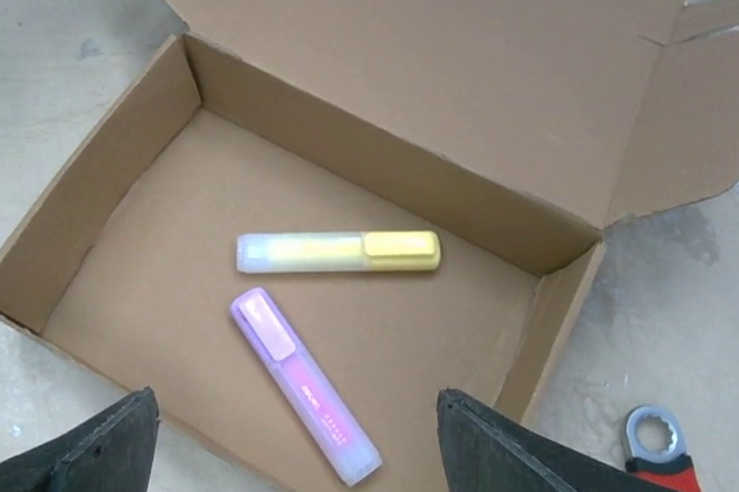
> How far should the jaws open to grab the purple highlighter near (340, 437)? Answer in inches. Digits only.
0.9
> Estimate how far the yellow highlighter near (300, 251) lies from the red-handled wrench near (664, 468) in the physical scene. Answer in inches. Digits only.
8.9
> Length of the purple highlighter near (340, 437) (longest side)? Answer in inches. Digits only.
4.6
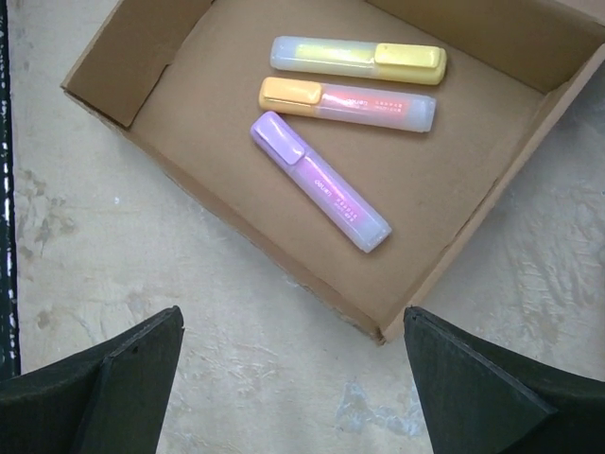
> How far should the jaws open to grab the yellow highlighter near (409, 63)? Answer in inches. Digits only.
0.9
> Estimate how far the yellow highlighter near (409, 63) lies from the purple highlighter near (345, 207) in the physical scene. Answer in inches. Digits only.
3.9
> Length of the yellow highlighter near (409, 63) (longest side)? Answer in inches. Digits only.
4.6
